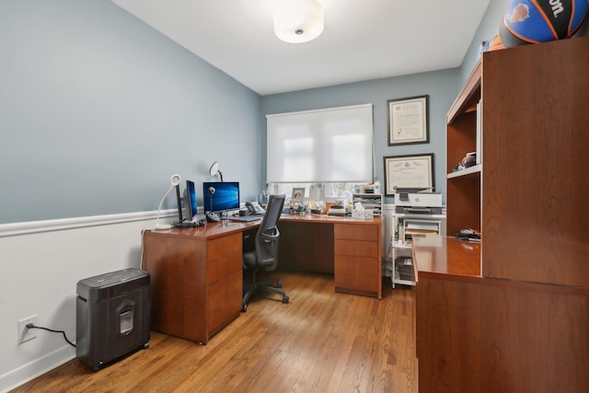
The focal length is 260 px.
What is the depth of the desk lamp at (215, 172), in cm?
286.4
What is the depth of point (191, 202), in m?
2.326
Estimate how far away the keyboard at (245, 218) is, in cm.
283.5
